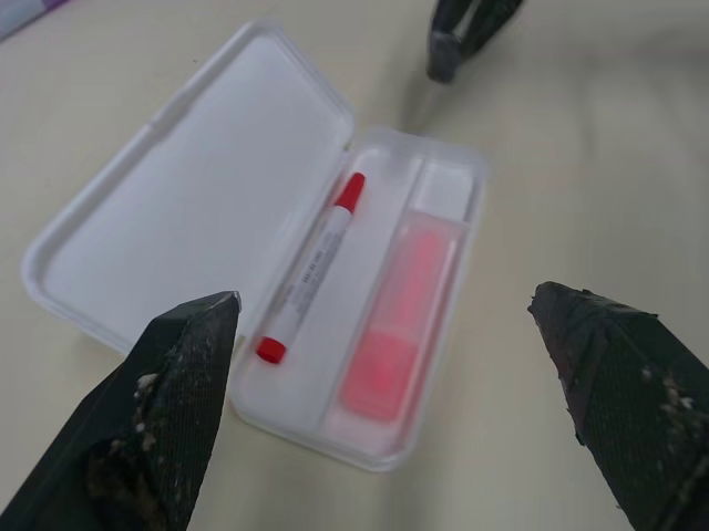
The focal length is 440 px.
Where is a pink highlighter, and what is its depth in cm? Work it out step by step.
Pixel: (394, 337)
Edge pixels: (374, 306), (432, 328)
Apparent size = √((432 - 374)² + (328 - 306)²) = 62 px
Real size ≈ 3.0 cm
Distance from the camera = focal length · real size / apparent size = 440 · 3.0 / 62 = 21.3 cm
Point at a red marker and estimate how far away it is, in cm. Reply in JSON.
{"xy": [279, 336], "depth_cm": 20.5}
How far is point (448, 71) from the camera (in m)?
0.231
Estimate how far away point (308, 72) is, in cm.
25.8
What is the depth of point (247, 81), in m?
0.229
